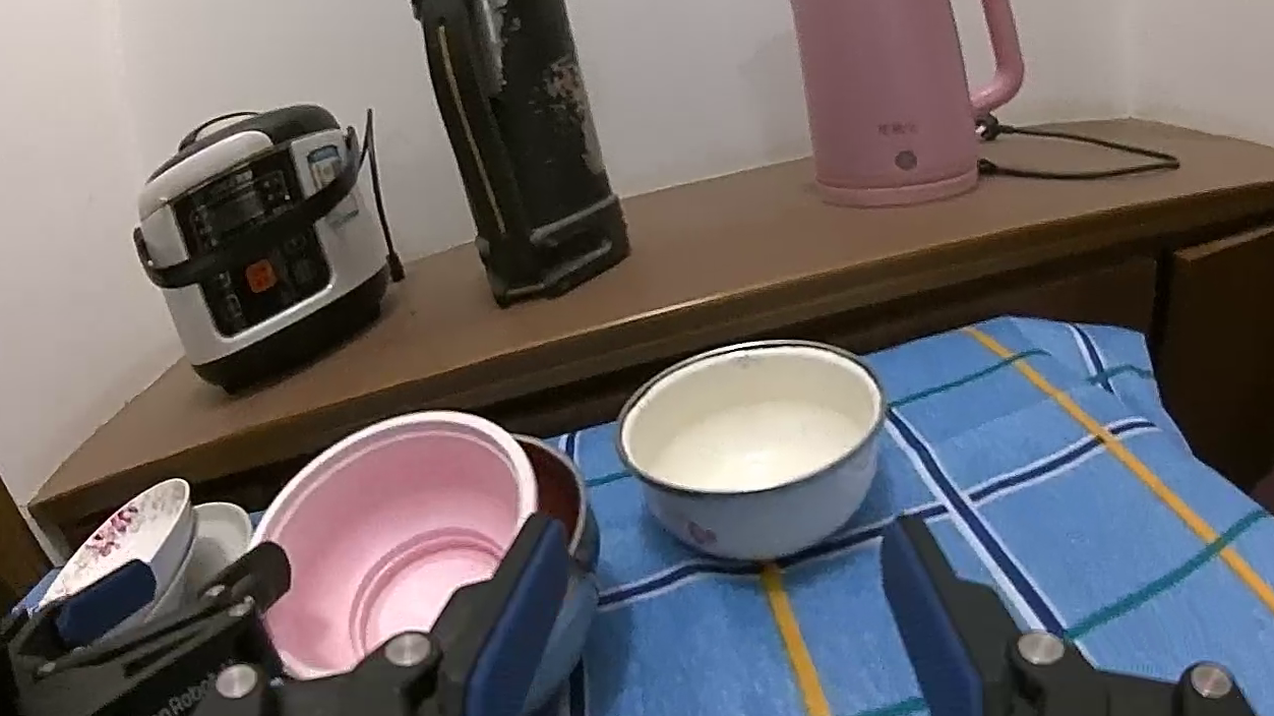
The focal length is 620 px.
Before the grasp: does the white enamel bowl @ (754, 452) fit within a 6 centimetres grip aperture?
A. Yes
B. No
B

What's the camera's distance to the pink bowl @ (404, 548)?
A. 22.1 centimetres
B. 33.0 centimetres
A

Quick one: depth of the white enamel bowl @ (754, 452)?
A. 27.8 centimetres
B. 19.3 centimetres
A

